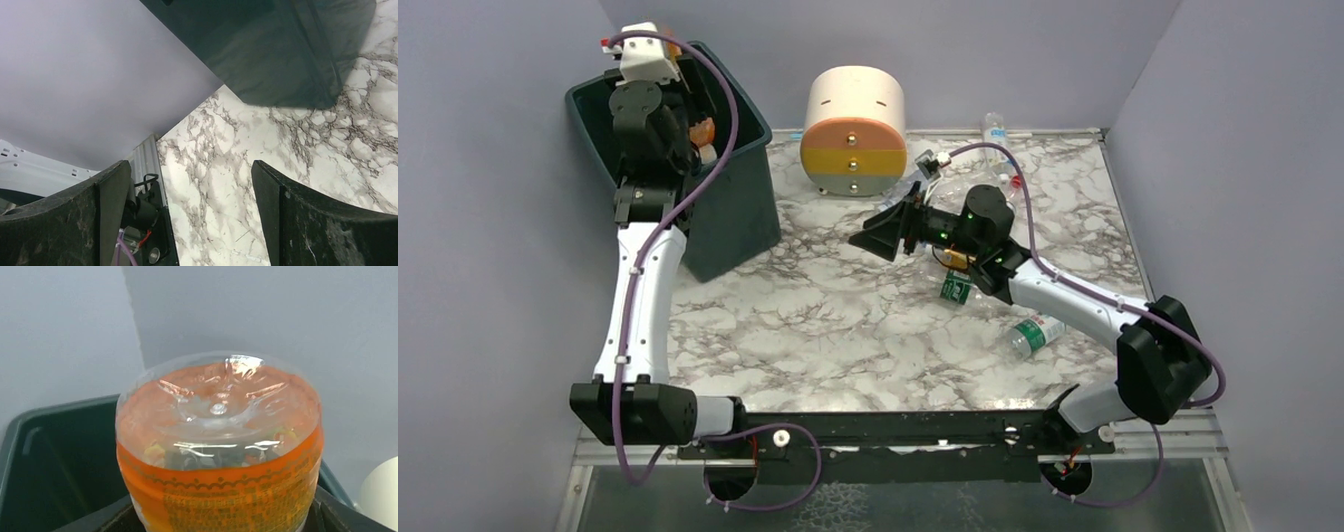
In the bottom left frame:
* **the bin at (x=2, y=479) distance (gripper tips):** 22.8 centimeters.
